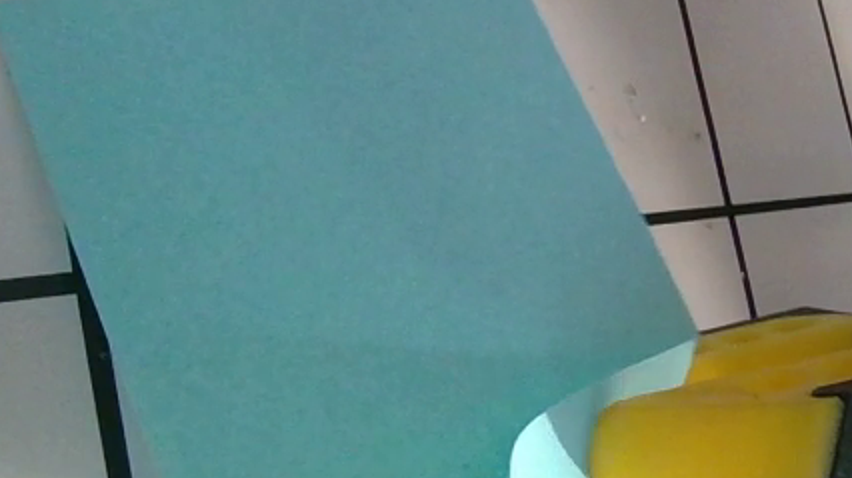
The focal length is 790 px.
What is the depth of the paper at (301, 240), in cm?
14.9
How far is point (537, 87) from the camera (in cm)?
16.3
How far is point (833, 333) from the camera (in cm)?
16.1
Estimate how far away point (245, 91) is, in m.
0.15
